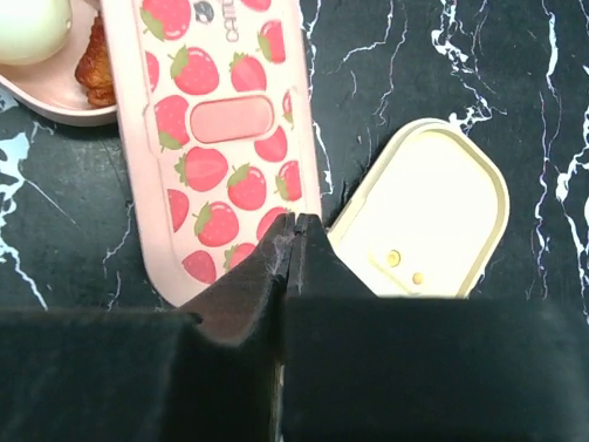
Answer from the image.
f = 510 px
**Question:** Do we move right or left to line up with the beige oval inner lid at x=418, y=228? Tell me briefly.
**Answer:** Right, as far as I can tell.

**Question:** Camera distance of the beige oval inner lid at x=418, y=228? Tell me briefly.
**Answer:** Maybe 31.3 centimetres.

**Question:** Estimate how far the pink lid at x=201, y=13 sits to the left or right of the gripper tips. Tell me briefly.
**Answer:** Approximately 3.3 centimetres left.

**Question:** How far is it, along the gripper's heading, from the fingertips to the pink lid at x=201, y=13? Tell me briefly.
**Answer:** The pink lid at x=201, y=13: 7.3 centimetres.

